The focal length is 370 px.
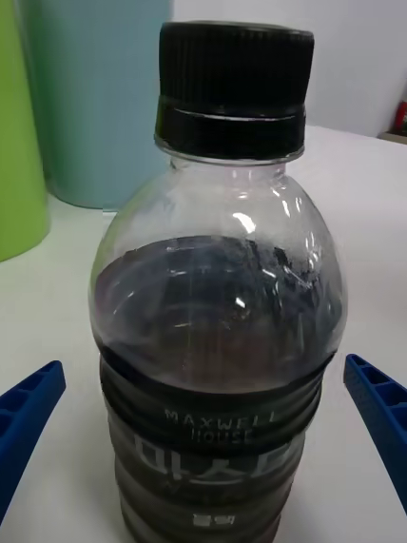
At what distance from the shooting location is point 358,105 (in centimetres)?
106.2

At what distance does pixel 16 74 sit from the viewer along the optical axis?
29.6cm

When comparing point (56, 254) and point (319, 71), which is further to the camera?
point (319, 71)

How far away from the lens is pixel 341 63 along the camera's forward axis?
2.958 ft

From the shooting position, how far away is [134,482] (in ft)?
0.376

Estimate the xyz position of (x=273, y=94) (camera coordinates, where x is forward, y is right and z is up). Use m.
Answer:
(0.065, 0.012, 0.031)

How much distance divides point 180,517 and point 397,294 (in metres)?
0.262

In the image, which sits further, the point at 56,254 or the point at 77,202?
the point at 77,202

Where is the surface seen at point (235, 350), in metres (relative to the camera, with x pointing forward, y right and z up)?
(0.078, 0.007, -0.016)

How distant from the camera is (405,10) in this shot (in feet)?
3.341

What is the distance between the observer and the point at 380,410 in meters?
0.115

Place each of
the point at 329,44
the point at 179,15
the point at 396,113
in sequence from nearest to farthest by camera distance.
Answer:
1. the point at 179,15
2. the point at 329,44
3. the point at 396,113

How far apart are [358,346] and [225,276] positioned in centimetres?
21.1

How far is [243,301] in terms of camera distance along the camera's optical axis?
0.078 meters

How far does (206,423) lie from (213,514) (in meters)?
0.044

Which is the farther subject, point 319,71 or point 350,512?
point 319,71

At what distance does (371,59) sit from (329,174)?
26.62 inches

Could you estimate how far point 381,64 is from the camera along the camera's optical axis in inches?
41.65

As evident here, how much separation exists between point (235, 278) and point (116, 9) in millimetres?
351

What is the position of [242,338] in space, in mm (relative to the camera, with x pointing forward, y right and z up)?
(78, 8, -14)

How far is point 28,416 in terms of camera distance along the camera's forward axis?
0.116 m

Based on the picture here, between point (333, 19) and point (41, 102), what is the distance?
0.725m

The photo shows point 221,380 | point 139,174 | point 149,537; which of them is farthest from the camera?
point 139,174
